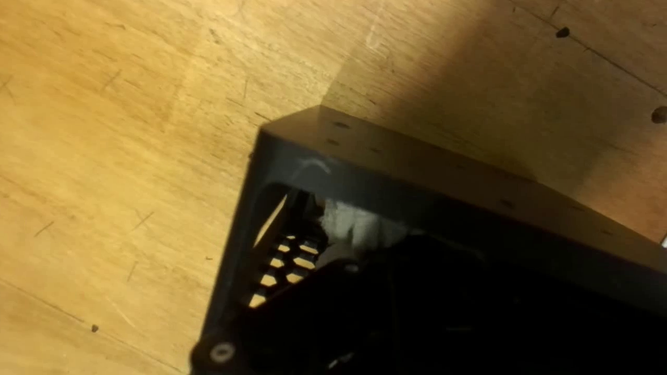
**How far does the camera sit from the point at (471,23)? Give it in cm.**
~19.8 cm

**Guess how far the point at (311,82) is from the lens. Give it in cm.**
~21.3 cm

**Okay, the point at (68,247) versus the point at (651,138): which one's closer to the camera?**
the point at (651,138)

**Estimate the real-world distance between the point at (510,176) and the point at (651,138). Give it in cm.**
~8.4 cm

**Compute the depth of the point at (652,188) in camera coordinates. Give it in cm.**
~21.3 cm

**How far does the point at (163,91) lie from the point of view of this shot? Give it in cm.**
~22.2 cm

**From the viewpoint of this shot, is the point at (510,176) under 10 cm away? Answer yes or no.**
no

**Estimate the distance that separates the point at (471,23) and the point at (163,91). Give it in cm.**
~17.4 cm

